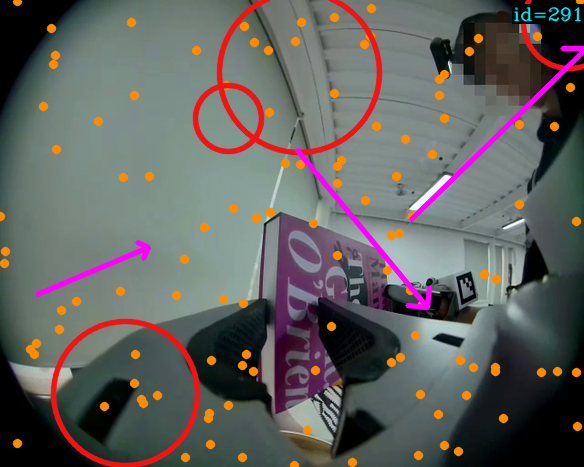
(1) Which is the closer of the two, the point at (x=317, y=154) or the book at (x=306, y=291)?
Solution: Measured from the camera, the closer of the point at (x=317, y=154) and the book at (x=306, y=291) is the book at (x=306, y=291).
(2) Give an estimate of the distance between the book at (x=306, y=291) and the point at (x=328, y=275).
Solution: Measured in 3D, the distance from the book at (x=306, y=291) to the point at (x=328, y=275) is 1.0in.
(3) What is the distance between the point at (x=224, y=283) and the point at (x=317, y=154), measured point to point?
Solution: Between the point at (x=224, y=283) and the point at (x=317, y=154), the distance is 70.4in.
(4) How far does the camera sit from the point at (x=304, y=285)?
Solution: The depth of the point at (x=304, y=285) is 3.8in.
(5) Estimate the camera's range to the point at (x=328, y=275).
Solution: From the viewpoint of this photo, the point at (x=328, y=275) is 4.3in away.
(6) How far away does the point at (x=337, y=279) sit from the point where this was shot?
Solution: The camera sees the point at (x=337, y=279) at a depth of 4.4in.
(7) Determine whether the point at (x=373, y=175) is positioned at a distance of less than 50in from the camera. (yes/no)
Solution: No
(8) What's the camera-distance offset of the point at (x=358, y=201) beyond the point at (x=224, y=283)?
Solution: The additional distance from the camera to the point at (x=358, y=201), beyond the point at (x=224, y=283), is 98.9in.
